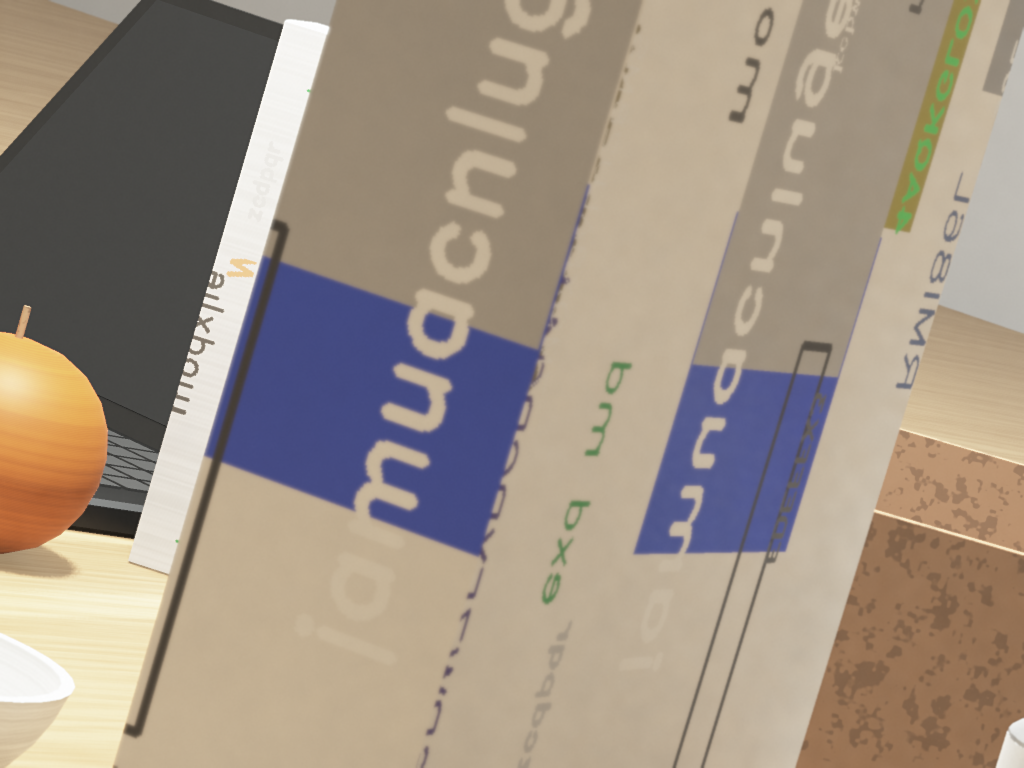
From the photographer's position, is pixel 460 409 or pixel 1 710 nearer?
pixel 460 409

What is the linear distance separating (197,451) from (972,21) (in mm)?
589

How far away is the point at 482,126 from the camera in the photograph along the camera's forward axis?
703 millimetres

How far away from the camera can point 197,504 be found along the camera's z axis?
0.724m

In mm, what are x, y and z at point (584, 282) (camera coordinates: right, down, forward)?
(12, -17, 705)

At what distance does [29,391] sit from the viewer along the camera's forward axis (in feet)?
4.252

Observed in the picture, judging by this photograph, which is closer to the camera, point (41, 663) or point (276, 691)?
point (276, 691)

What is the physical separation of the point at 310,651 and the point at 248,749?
0.020m

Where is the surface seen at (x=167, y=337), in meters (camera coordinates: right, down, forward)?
(-0.131, -0.018, 1.615)

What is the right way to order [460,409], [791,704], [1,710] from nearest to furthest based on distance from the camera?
1. [460,409]
2. [791,704]
3. [1,710]

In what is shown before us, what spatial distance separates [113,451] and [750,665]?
725 mm

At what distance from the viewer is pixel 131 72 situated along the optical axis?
5.699ft

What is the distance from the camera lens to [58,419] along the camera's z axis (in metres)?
1.299

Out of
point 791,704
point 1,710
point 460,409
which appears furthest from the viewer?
point 1,710

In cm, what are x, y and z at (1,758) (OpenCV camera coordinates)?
(-11.7, 8.5, 96.6)

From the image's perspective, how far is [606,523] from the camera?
745 millimetres

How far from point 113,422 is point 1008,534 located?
16.34 inches

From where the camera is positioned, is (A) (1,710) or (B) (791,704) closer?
(B) (791,704)

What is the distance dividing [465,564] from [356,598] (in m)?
0.021

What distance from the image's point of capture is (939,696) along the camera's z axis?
3.487 feet

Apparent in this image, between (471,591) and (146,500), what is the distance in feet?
2.263

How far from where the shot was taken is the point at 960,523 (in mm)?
1317

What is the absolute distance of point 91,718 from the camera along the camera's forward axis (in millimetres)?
1131
